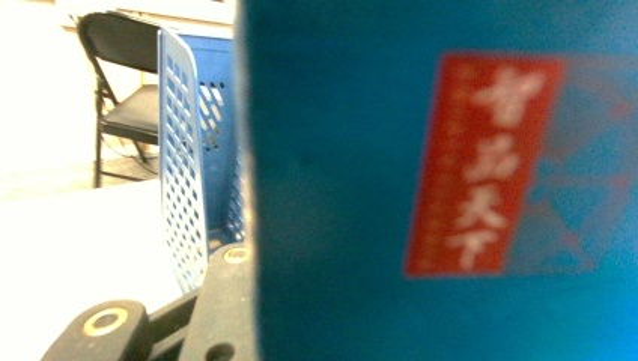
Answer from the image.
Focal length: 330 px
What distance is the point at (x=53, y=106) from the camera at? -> 134.1 cm
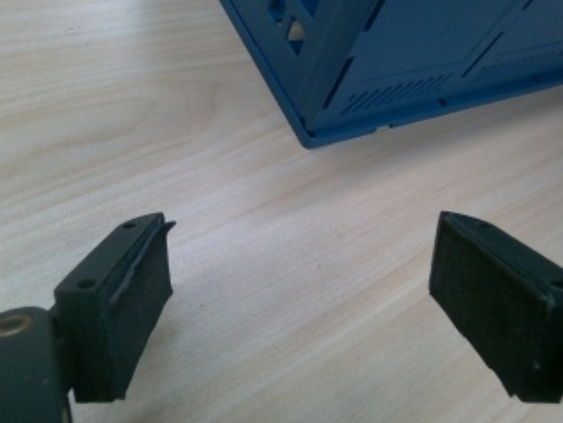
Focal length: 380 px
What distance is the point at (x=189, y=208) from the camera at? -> 14.1 cm
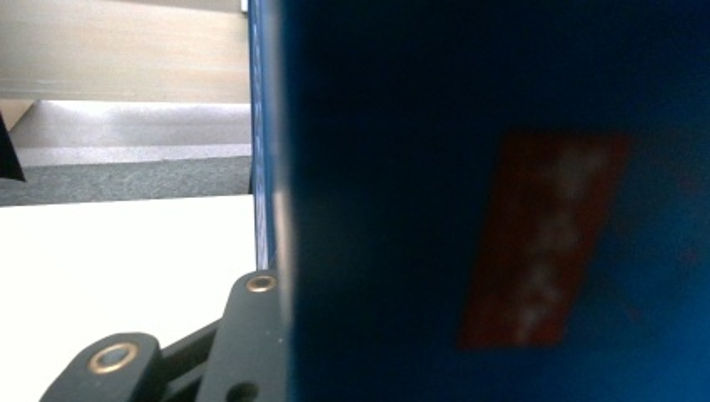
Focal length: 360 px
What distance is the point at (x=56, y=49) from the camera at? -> 118.9 cm
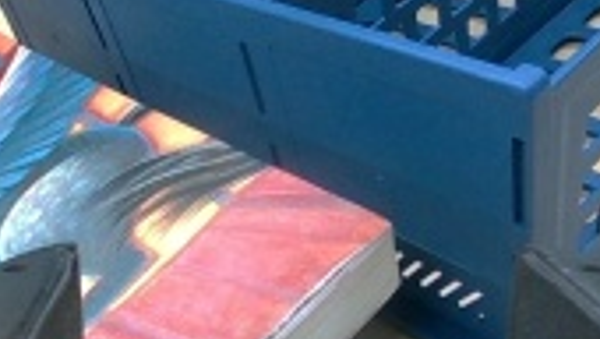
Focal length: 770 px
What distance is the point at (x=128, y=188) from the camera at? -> 18.5 cm
